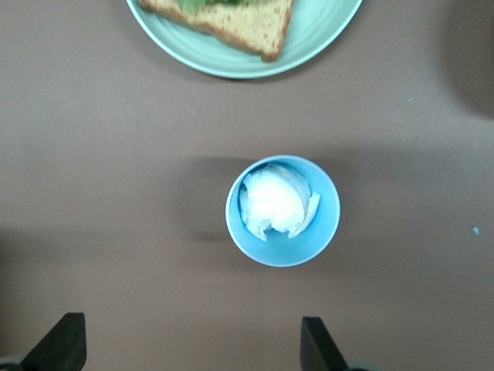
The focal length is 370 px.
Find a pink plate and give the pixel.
I don't see the pink plate anywhere in the frame.
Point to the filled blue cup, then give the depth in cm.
x=282, y=213, 28.7 cm
